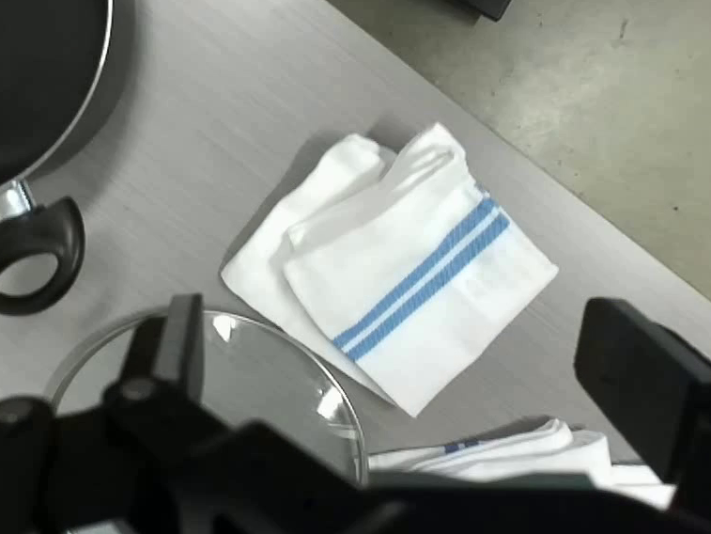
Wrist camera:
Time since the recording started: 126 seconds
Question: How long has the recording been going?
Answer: 126 seconds

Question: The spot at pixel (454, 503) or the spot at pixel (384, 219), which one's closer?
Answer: Going with the spot at pixel (454, 503).

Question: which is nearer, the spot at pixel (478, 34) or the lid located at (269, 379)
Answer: The lid located at (269, 379) is nearer the lens.

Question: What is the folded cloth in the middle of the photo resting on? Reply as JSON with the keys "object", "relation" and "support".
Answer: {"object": "folded cloth", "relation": "on", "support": "grey tabletop"}

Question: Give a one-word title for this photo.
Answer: Towels

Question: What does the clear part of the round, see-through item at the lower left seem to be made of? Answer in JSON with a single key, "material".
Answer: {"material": "glass"}

